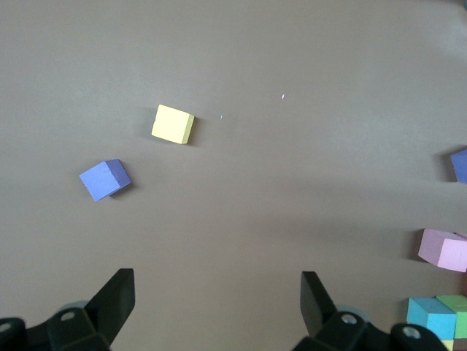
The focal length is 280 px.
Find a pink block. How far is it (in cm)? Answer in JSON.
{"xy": [443, 248], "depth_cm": 56.0}
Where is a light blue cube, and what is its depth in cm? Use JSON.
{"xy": [427, 312], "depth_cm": 58.6}
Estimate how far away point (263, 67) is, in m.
0.57
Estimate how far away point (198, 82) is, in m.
0.58
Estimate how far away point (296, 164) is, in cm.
60.0
